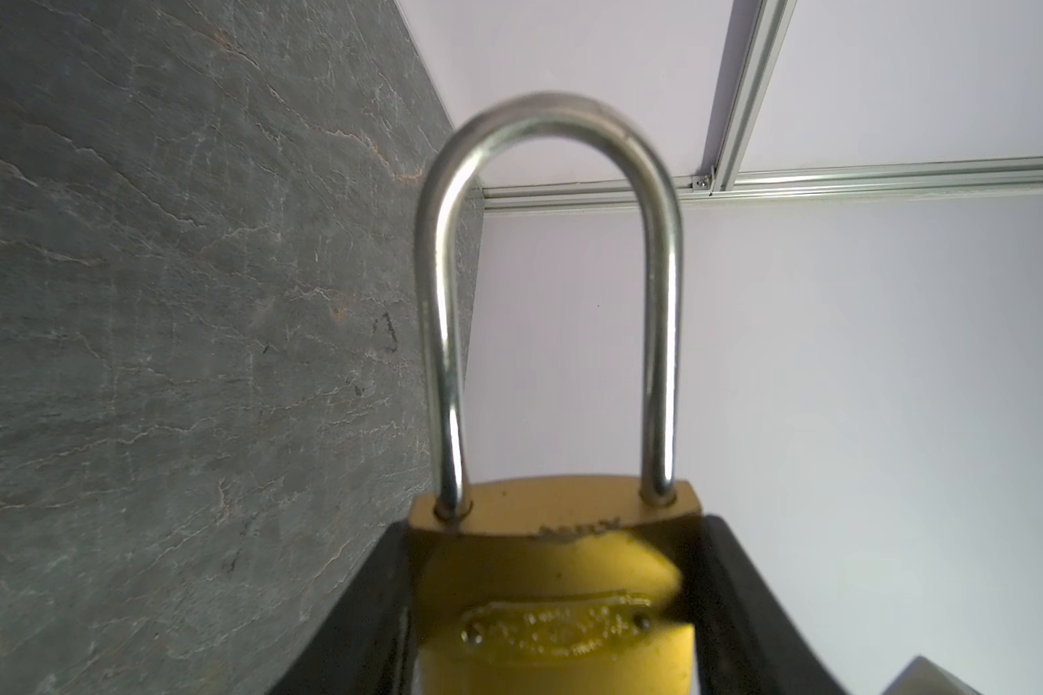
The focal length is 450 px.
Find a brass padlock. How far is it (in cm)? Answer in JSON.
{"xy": [534, 631], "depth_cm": 7.7}
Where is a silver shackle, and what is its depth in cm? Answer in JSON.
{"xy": [534, 116], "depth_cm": 7.2}
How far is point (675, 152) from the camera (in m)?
0.697
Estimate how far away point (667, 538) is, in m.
0.081
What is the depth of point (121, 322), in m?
0.200
